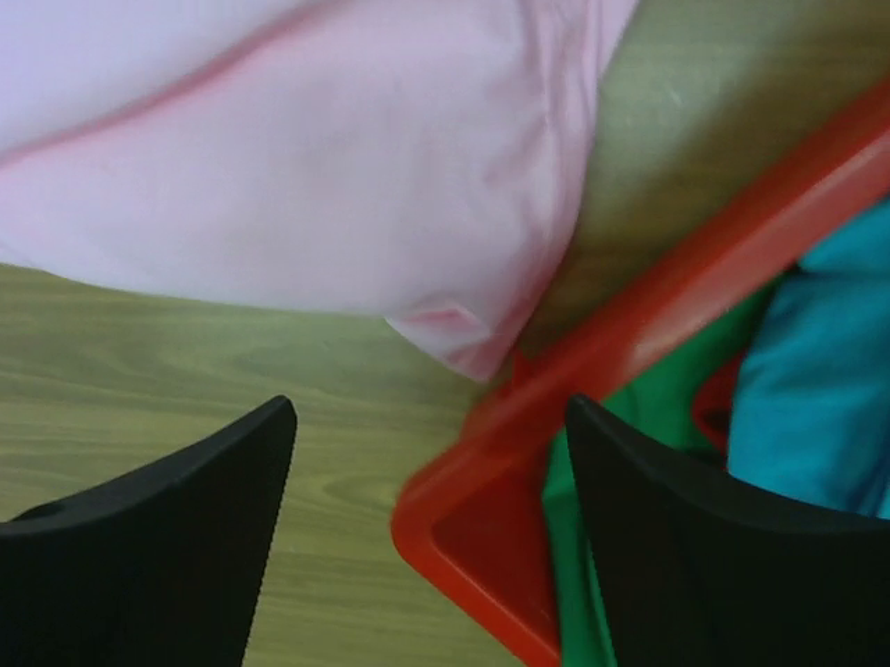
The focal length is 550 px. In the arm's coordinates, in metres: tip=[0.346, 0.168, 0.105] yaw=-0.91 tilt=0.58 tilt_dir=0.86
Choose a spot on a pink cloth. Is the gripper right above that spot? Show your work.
Pink cloth: pixel (351, 156)
Going straight down, the gripper lands at: (453, 340)
Gap right in the image: about -0.037 m
Gap up in the image: about 0.067 m
Image right, in the arm's axes = (cos(yaw), sin(yaw)) = (cos(-0.91), sin(-0.91)) = (0.614, -0.790)
Image up, in the arm's axes = (-sin(yaw), cos(yaw)) = (0.790, 0.614)
Move = gap right * image right + gap up * image up = -0.037 * (0.614, -0.790) + 0.067 * (0.790, 0.614) = (0.030, 0.070) m
Goal = tip + move = (0.346, 0.168) + (0.030, 0.070) = (0.376, 0.238) m
Distance to move = sqrt(0.030^2 + 0.070^2) = 0.076 m
Lined up (within 0.02 m)? 0.076 >= 0.02, so no
